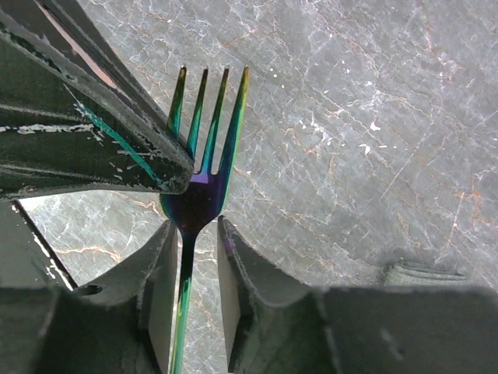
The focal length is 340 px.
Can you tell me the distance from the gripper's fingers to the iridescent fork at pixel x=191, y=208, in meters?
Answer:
0.031 m
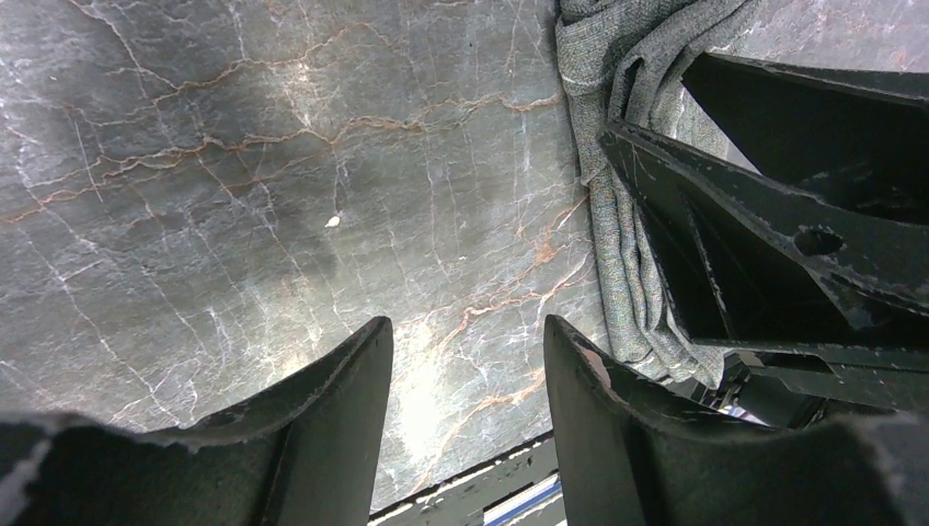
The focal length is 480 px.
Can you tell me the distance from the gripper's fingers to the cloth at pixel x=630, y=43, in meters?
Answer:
0.131 m
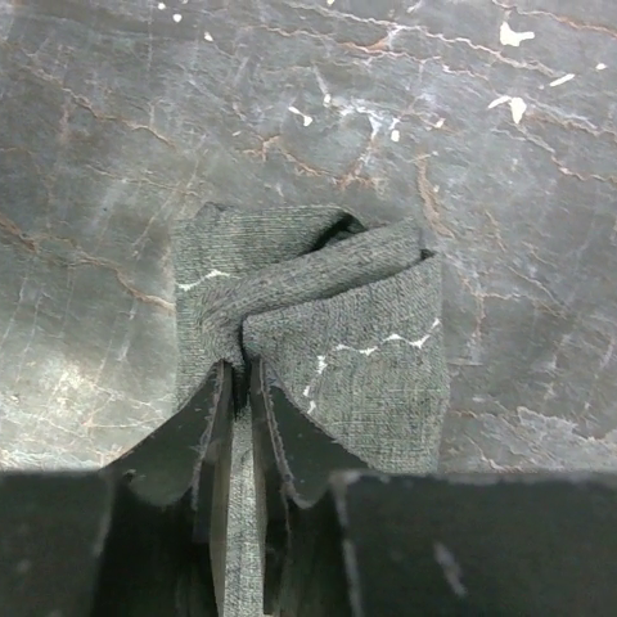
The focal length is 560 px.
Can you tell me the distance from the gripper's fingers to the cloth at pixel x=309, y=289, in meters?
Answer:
0.037 m
